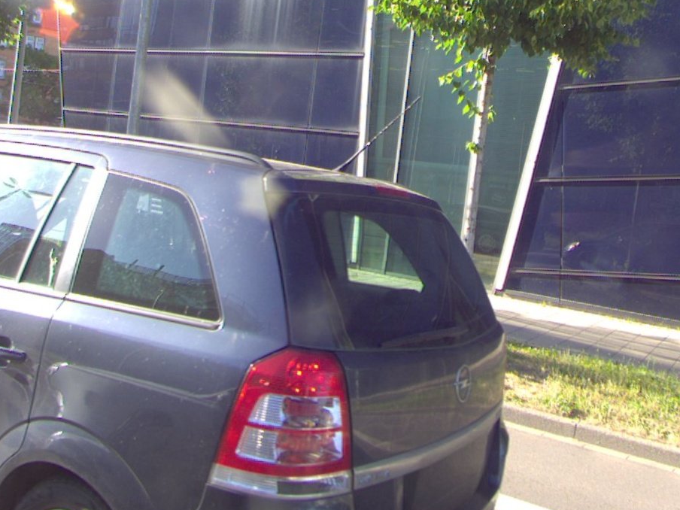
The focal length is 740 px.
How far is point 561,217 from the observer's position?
36.7 feet

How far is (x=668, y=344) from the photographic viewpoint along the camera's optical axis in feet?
30.2

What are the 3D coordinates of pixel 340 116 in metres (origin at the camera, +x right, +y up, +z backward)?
(0.01, 2.39, -13.20)

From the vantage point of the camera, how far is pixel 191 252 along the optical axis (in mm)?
2542

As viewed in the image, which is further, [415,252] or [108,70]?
[108,70]

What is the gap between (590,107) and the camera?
10.9m

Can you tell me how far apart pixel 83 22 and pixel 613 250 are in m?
12.7

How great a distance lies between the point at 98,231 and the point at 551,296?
9788 mm

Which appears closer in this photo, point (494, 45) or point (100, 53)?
point (494, 45)

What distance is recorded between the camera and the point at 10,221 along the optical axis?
2852 millimetres

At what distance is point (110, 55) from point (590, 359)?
500 inches

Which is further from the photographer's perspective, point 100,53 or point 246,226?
point 100,53

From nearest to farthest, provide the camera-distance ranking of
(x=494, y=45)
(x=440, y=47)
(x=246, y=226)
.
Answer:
(x=246, y=226) < (x=494, y=45) < (x=440, y=47)

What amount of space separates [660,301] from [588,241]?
4.16 feet

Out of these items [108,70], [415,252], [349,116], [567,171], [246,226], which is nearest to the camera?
[246,226]

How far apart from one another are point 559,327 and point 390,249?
26.1ft

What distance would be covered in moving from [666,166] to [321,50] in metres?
6.25

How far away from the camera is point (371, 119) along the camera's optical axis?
1296 cm

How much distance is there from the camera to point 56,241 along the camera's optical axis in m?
2.51

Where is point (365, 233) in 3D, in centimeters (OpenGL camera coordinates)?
(7, 6, -210)

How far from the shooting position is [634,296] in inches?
421

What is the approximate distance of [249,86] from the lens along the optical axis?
14.3 m

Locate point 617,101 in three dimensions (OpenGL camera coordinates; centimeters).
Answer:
(406, 217, -1070)
